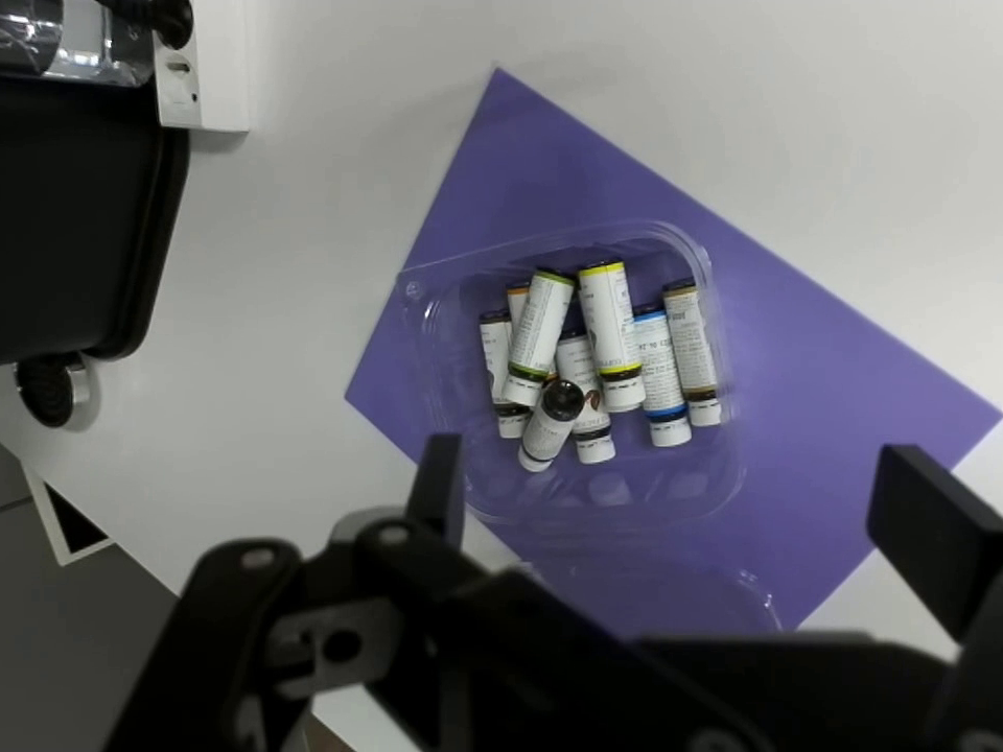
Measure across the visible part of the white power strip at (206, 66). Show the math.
Physical span: about 5.9 cm
Edge pixels: (156, 66), (246, 66)
Span in the image = 246 - 156 = 90 px
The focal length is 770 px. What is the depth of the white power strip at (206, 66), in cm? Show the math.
Depth = focal length * physical span / span in the image = 770 * 5.9 / 90 = 50.5 cm
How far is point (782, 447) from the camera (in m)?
0.418
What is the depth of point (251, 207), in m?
0.567
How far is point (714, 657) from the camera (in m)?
0.094
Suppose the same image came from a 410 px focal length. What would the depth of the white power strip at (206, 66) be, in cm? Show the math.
Depth = focal length * physical span / span in the image = 410 * 5.9 / 90 = 26.9 cm
